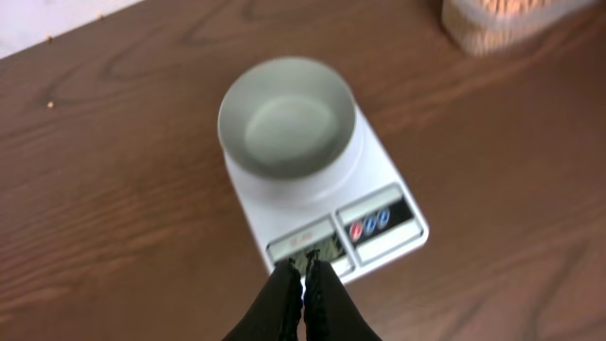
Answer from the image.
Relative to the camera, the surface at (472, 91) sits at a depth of 35 centimeters.
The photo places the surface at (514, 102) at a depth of 34 centimeters.
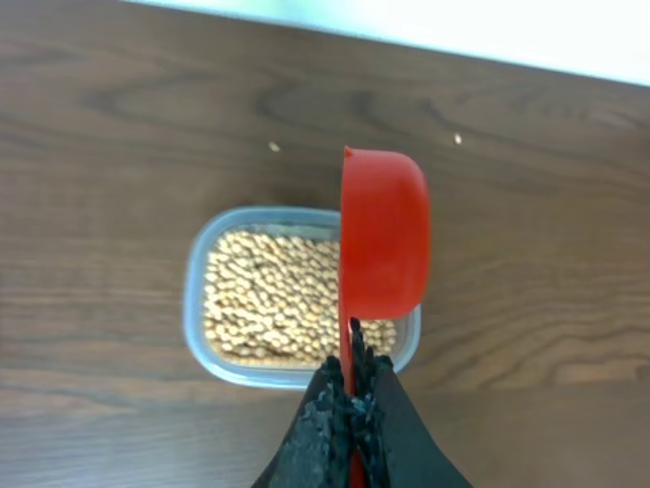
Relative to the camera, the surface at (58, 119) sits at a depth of 36 centimeters.
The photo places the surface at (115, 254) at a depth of 34 centimeters.
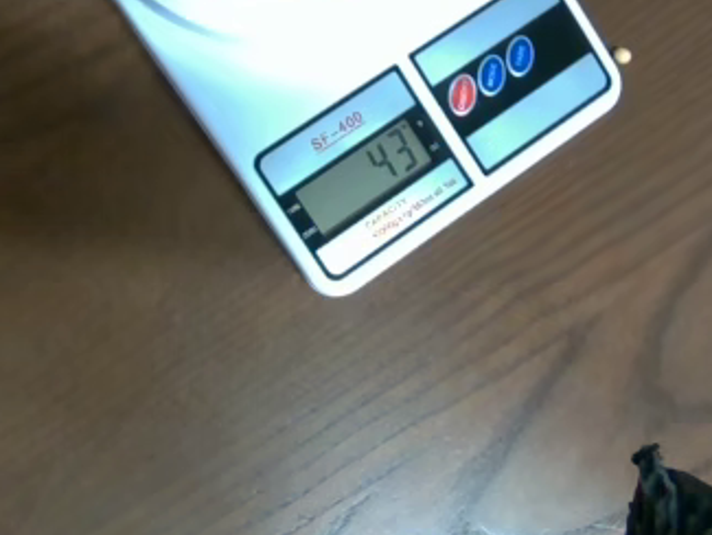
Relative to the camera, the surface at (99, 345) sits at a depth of 26 centimeters.
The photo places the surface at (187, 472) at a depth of 26 centimeters.
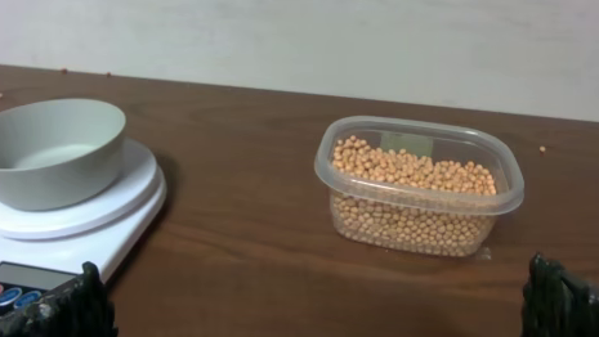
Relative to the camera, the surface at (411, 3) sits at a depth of 54 centimeters.
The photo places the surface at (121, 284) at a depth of 31 centimeters.
